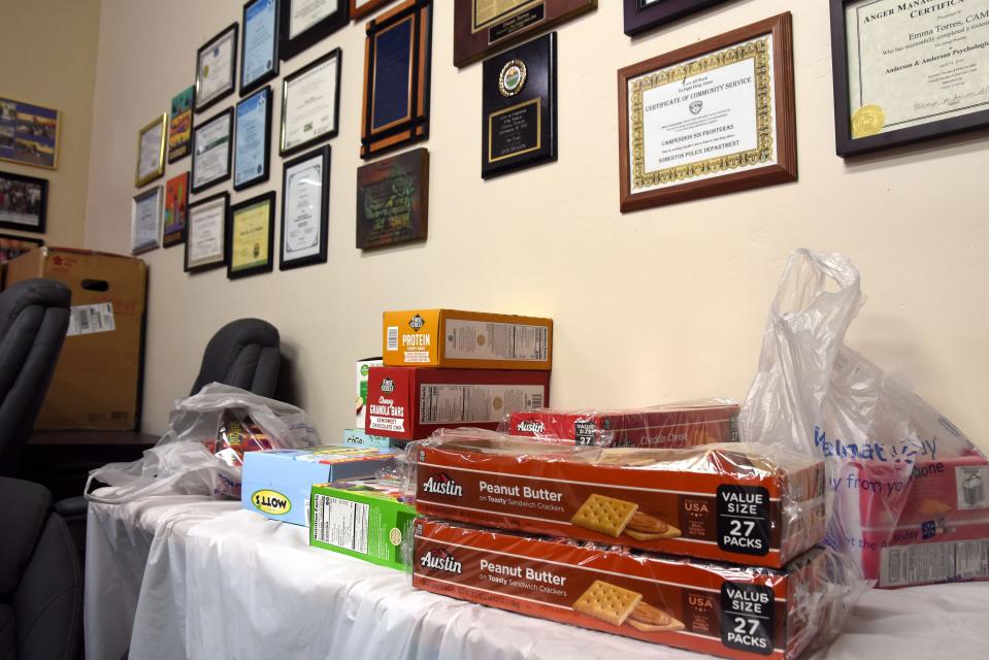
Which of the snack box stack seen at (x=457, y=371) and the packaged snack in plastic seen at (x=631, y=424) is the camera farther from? the snack box stack
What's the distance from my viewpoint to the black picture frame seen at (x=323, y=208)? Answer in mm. ~1846 millimetres
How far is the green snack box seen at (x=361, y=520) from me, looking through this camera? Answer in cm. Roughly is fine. ~97 centimetres
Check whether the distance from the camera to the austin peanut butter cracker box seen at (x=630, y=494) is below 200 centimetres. yes
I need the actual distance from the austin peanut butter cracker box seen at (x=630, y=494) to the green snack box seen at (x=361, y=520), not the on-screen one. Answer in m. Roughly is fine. ~0.37 metres
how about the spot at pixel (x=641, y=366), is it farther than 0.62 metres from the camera yes
